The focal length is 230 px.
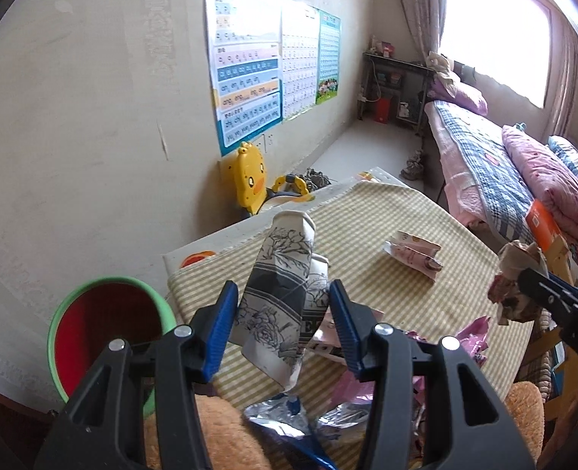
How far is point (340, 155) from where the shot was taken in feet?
5.17

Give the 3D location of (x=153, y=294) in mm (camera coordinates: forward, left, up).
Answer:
(271, 183, -82)

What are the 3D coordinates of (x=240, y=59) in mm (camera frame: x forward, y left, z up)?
(573, 150, 552)

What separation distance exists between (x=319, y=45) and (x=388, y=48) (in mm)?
1567

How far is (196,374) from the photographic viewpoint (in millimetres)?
64

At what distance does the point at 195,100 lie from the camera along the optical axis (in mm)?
512

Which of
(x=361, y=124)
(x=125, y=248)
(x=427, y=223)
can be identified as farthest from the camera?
(x=361, y=124)

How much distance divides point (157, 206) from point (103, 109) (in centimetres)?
30.1

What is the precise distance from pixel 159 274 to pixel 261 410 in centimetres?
56.4

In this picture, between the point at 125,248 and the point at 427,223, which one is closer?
the point at 427,223

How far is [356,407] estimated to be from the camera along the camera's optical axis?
7.02 inches

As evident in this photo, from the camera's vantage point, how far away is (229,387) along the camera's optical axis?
225 mm

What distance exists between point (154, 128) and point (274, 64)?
0.57 metres

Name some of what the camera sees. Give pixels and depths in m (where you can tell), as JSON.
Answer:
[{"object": "striped table", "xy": [419, 284], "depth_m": 0.325}, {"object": "silver-blue foil packet", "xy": [289, 432]}, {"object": "crushed paper cup", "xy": [277, 288], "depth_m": 0.111}, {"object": "bin", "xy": [107, 330], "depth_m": 0.312}, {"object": "yellow duck toy", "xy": [250, 177], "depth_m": 0.748}]

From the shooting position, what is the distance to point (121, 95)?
323 millimetres

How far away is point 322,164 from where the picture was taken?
1.47 meters

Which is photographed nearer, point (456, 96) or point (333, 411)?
point (333, 411)

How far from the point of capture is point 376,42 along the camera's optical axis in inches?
69.24
